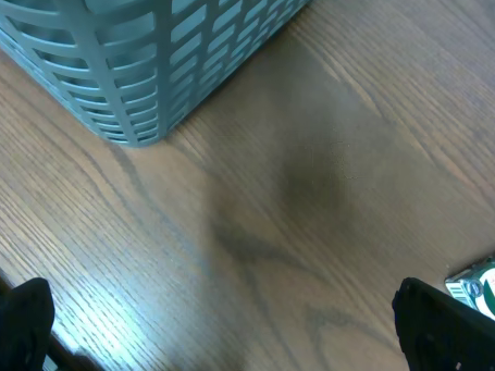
Q: in the tool frame, how should the end effector translate to align with the basket at <127, 45> (cm)? Use signs: + is right and down. -> (-4.4, -5.4)
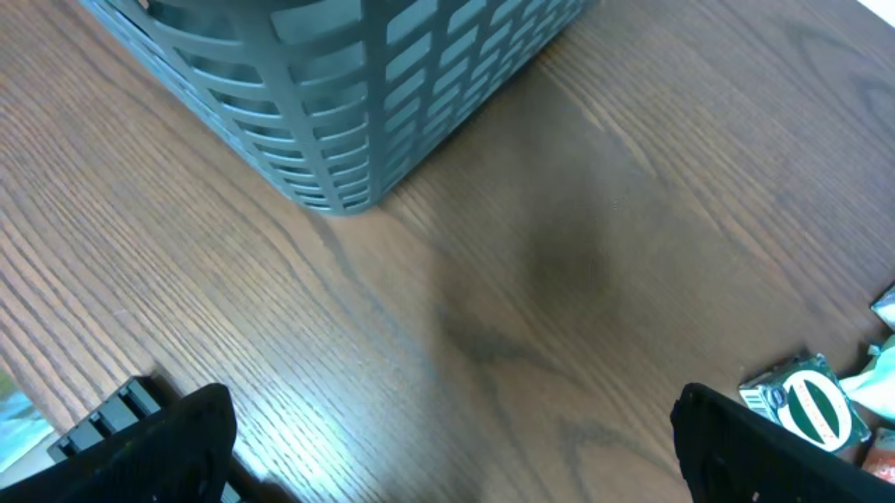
Q: in the tool frame, how should the end effector translate to align with the basket at <330, 84> (cm)? Positive means right and down. -> (-4.4, -5.4)
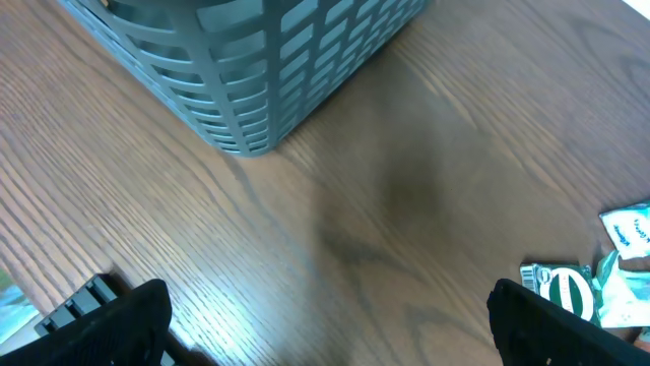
Q: in the tool frame, how should the end effector translate to align with the basket at <240, 61> (cm)? Count right and down as positive. -> (-4.4, -5.4)
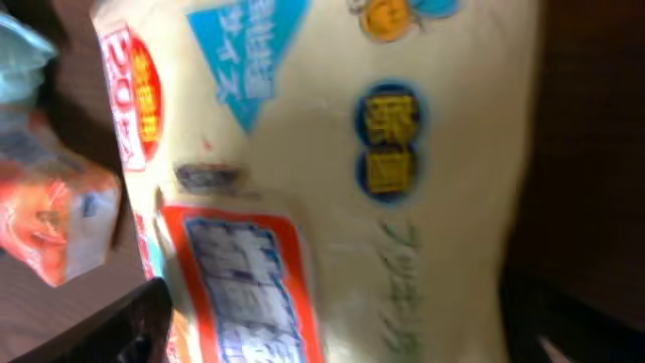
Q: in the tool frame, how should the end effector translate to align with the cream bag at <320, 116> (cm)? Positive means right and down. -> (0.1, -5.7)
